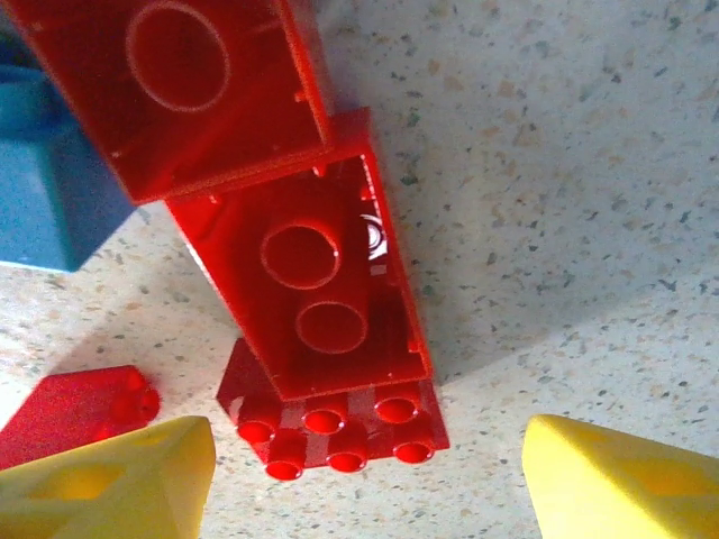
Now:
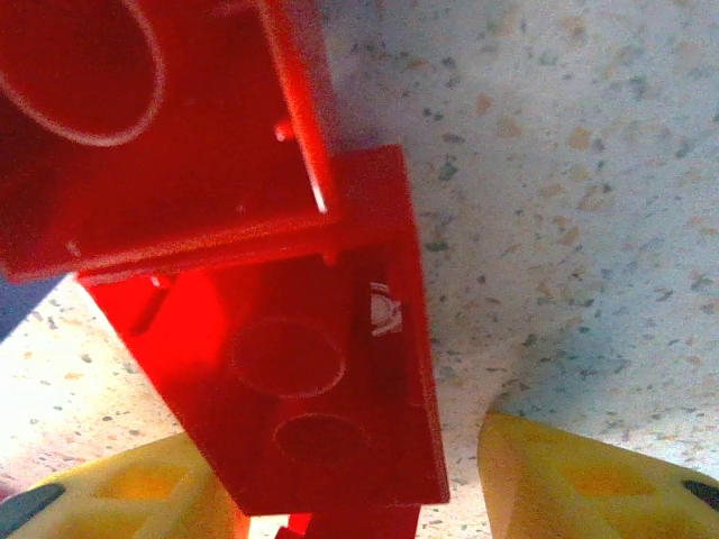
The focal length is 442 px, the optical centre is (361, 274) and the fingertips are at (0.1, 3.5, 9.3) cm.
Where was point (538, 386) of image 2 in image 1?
[504, 302]
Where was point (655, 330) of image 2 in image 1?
[590, 247]
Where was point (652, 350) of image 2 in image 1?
[590, 265]
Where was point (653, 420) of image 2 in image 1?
[603, 331]
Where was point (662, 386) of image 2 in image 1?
[605, 298]
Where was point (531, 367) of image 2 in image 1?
[496, 284]
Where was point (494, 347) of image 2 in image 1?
[464, 266]
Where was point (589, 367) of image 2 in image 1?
[542, 282]
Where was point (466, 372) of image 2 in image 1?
[444, 290]
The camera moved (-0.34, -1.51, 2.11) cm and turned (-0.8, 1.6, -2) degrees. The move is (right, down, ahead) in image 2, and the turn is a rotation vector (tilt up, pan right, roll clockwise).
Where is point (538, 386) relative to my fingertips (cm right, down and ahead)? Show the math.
In image 1: (504, 302)
Lens distortion: small
Corrected for the turn = (504, 302) rotated by (0.8, -1.6, 2) degrees = (489, 300)
Parallax in y = 300 - 386 = -86 px
Pixels from centre = 300 - 274 = 26 px
Depth = (focal length * move down - pixels from centre * move ahead) / parallax = (442 * (-1.51) - 26 * 2.11) / (-86) = (-667.42 - 54.86) / (-86) = -722.28 / (-86) = 8.4 cm
Right of the camera = (x - centre x) * depth / focal length = (538 - 361) * 8.4 / 442 = 3.4 cm
Down from the camera = (y - centre y) * depth / focal length = (386 - 274) * 8.4 / 442 = 2.1 cm
From the fingertips = (right, down, depth) - fingertips = (3.4, 2.1, 8.4) - (0.1, 3.5, 9.3) = (3.3, -1.4, -0.9) cm
Between the fingers? maybe
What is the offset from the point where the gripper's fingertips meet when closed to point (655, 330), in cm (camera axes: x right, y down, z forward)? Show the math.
In image 1: (590, 247)
Lens distortion: small
Corrected for the turn = (590, 247) rotated by (0.8, -1.6, 2) degrees = (576, 249)
Parallax in y = 249 - 330 = -81 px
Pixels from centre = 249 - 274 = -25 px
Depth = (focal length * move down - pixels from centre * move ahead) / parallax = (442 * (-1.51) - (-25) * 2.11) / (-81) = (-667.42 - (-52.75)) / (-81) = -614.67 / (-81) = 7.6 cm
Right of the camera = (x - centre x) * depth / focal length = (655 - 361) * 7.6 / 442 = 5.1 cm
Down from the camera = (y - centre y) * depth / focal length = (330 - 274) * 7.6 / 442 = 1.0 cm
From the fingertips = (right, down, depth) - fingertips = (5.1, 1.0, 7.6) - (0.1, 3.5, 9.3) = (5.0, -2.5, -1.7) cm
Between the fingers? no
